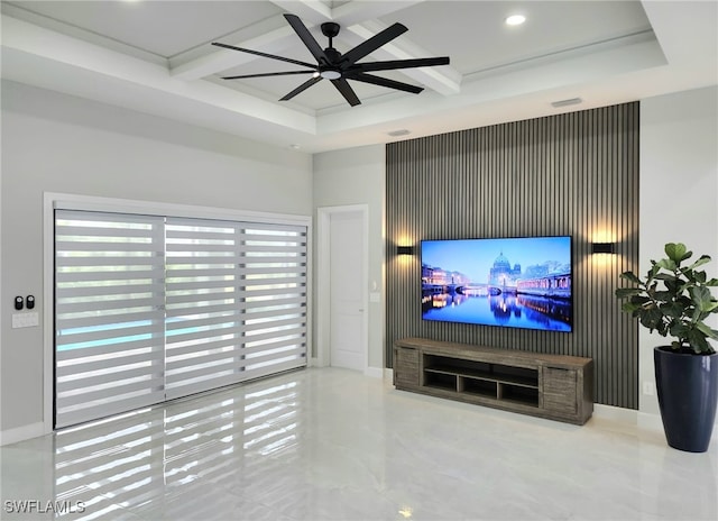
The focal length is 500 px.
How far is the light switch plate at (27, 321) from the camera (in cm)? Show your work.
Edges: (12, 321), (39, 319)
True size ≈ 21.8 cm
Size in the image = √((39 − 12)² + (321 − 319)²) = 27 px
Distance = focal length × true size ÷ size in the image = 500 × 21.8 ÷ 27 = 403.7 cm
